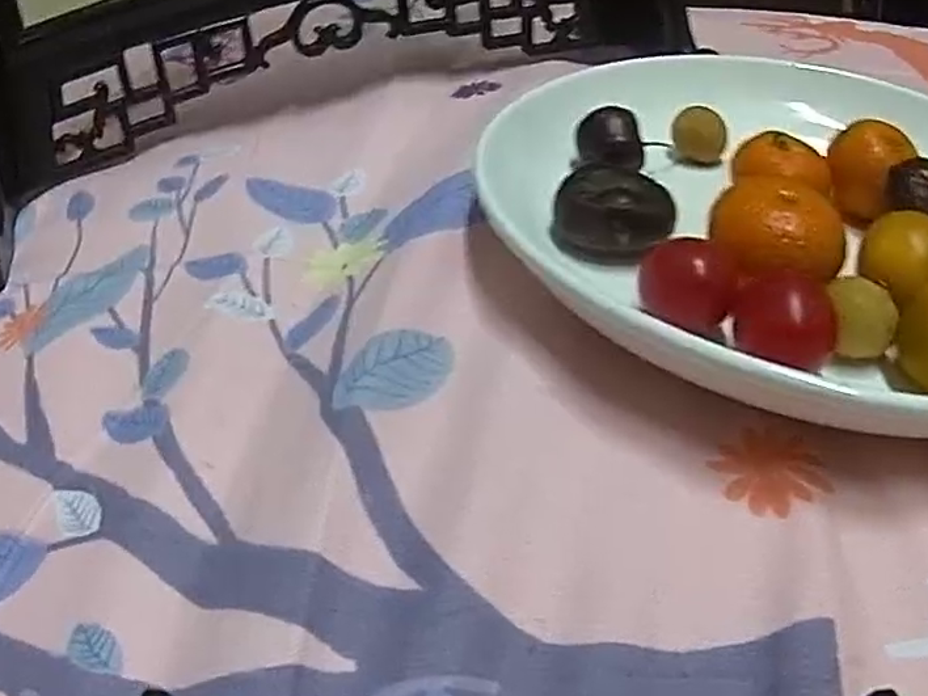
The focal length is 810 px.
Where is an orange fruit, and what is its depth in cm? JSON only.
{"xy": [773, 223], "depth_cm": 22.6}
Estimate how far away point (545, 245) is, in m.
0.261
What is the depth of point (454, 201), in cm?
29.8
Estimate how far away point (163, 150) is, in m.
0.360
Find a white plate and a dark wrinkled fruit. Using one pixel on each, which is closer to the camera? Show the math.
White plate: pixel (526, 151), depth ≈ 28.8 cm
Dark wrinkled fruit: pixel (606, 211), depth ≈ 24.9 cm
Compare the depths: 24.9 < 28.8
Closer: dark wrinkled fruit
